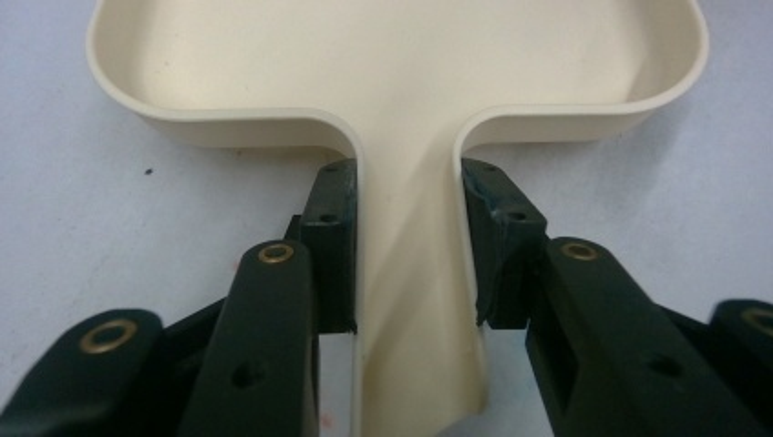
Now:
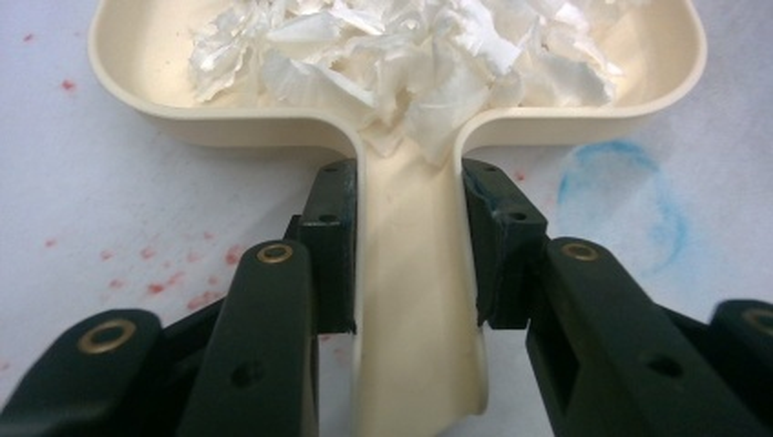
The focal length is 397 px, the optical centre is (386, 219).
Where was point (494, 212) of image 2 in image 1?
on the gripper
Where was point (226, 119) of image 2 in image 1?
moved
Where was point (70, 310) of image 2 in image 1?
out of view
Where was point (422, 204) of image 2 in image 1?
moved
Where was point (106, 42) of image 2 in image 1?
moved
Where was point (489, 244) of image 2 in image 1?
on the gripper
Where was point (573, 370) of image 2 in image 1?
on the gripper
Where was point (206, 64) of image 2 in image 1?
moved
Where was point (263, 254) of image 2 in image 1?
on the gripper
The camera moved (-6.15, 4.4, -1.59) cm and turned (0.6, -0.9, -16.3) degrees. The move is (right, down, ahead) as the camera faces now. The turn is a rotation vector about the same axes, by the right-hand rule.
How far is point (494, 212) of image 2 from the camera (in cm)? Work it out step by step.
Same point in image 1: it moves with the camera, so can't triangulate
Estimated depth ≈ 7.4 cm
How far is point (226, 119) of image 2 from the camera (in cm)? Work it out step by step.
Same point in image 1: it moved, so can't triangulate
Estimated depth ≈ 9.0 cm
